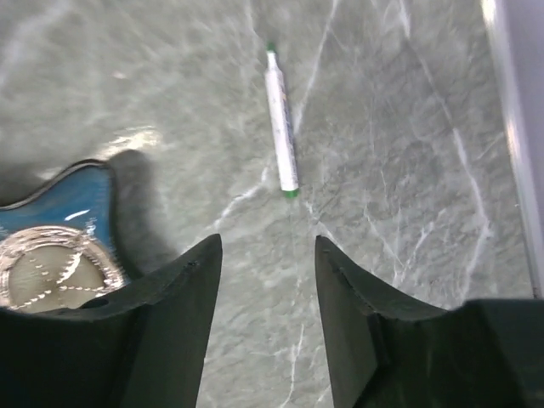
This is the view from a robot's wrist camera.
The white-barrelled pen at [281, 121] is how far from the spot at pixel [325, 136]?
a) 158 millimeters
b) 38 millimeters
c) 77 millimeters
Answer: b
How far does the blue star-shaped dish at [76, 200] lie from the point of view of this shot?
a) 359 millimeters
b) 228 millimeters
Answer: b
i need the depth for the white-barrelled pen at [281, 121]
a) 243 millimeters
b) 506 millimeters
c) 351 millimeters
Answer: a
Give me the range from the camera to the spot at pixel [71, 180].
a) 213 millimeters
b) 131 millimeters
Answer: a
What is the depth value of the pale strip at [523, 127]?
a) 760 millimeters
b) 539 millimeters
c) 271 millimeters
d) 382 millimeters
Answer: c
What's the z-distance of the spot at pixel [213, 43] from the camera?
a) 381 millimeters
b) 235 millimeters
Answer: b
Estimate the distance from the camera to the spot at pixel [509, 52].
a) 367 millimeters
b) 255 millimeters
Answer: b
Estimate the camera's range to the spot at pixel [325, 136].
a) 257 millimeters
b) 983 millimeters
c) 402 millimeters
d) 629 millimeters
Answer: a
